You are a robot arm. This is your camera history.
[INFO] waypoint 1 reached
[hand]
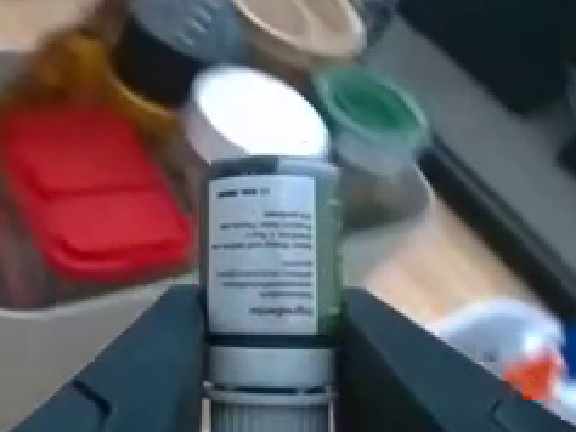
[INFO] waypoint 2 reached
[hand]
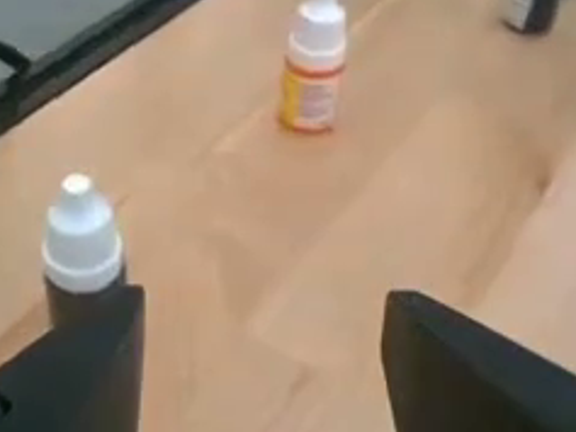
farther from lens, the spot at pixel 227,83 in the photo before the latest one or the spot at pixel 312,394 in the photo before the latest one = the spot at pixel 227,83 in the photo before the latest one
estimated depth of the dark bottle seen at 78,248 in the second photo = 6.5 in
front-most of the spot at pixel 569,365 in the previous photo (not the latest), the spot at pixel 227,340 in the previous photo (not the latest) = the spot at pixel 227,340 in the previous photo (not the latest)
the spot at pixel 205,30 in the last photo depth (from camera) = 11.7 in
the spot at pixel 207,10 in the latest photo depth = 12.1 in
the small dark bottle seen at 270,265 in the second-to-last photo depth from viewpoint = 3.6 in
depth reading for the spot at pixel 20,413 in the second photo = 2.6 in
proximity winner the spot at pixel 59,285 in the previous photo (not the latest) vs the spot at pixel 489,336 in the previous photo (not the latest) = the spot at pixel 59,285 in the previous photo (not the latest)
